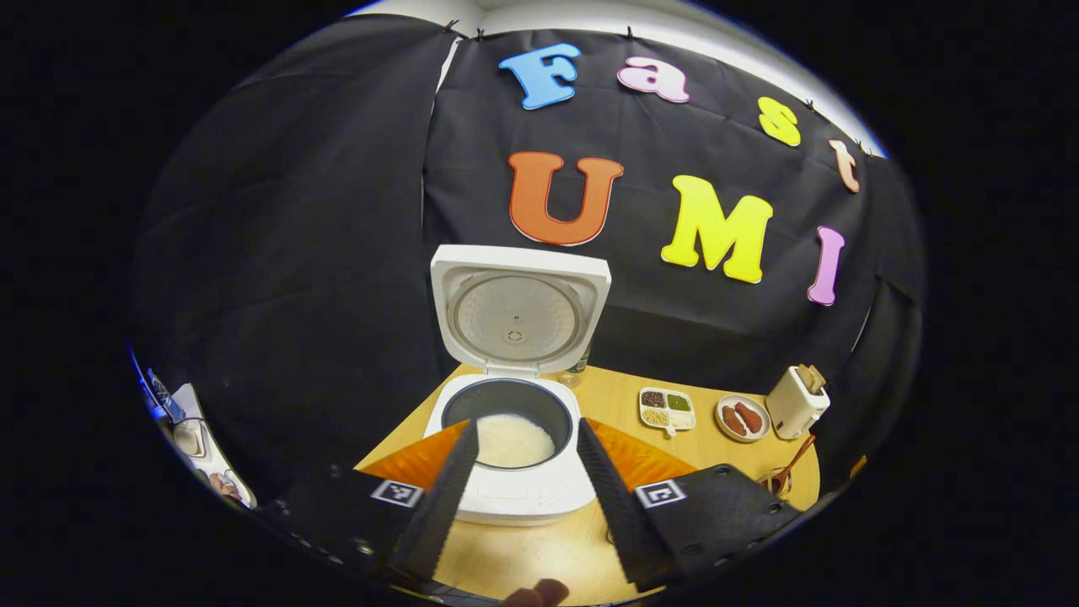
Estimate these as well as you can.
The width across the lid works out to 22.3cm.
The lid seen at (518, 296) and the white divided dish seen at (653, 414) sit about 44.1cm from each other.
The camera is separated from the white divided dish seen at (653, 414) by 52.2cm.
